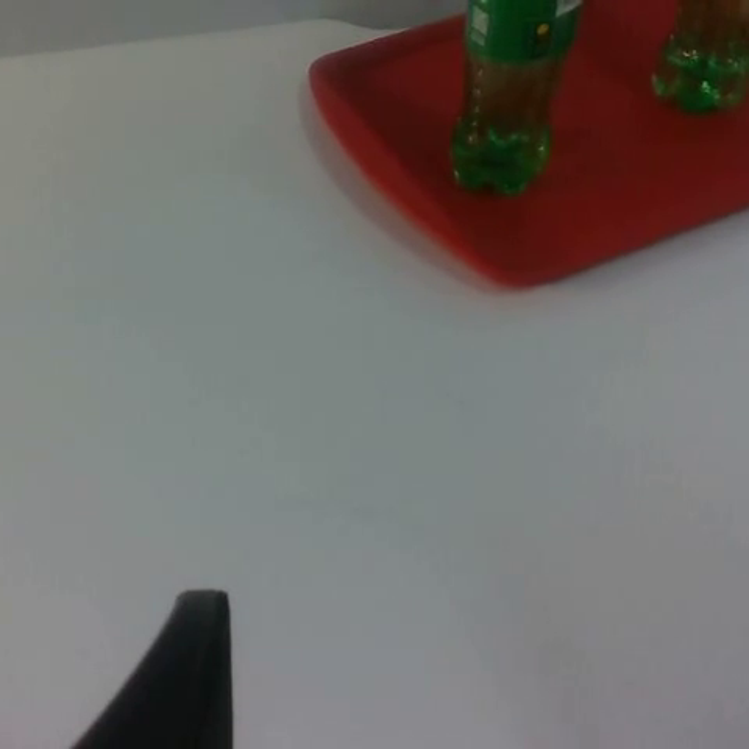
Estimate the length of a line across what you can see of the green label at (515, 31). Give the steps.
True size: about 5.8 cm
Edge pixels: (465, 31), (575, 31)
Apparent size = 575 - 465 = 110 px
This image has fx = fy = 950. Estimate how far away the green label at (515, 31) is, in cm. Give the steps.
Distance = focal length * true size / apparent size = 950 * 5.8 / 110 = 50.1 cm
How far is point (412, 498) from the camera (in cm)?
47.0
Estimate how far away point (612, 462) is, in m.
0.479
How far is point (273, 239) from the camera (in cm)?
59.5
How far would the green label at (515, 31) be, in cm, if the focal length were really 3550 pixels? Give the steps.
Distance = focal length * true size / apparent size = 3550 * 5.8 / 110 = 187.2 cm
